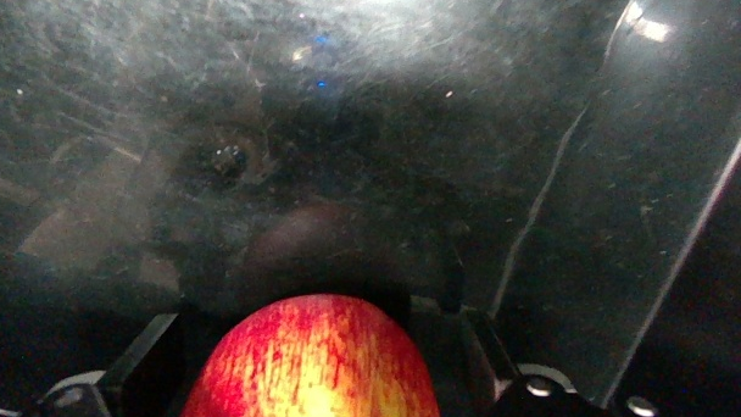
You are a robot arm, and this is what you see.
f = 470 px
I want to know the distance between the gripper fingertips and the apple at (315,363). 47 millimetres
